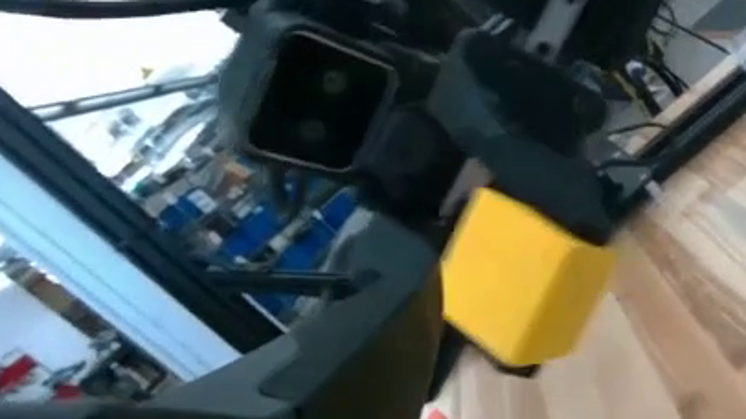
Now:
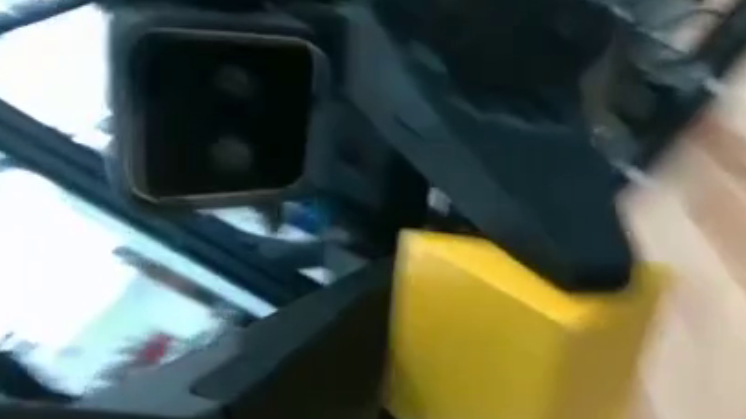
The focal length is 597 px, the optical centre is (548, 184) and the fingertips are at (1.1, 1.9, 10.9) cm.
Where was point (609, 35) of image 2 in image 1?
[604, 117]
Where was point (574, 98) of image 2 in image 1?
[576, 150]
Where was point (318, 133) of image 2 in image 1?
[375, 132]
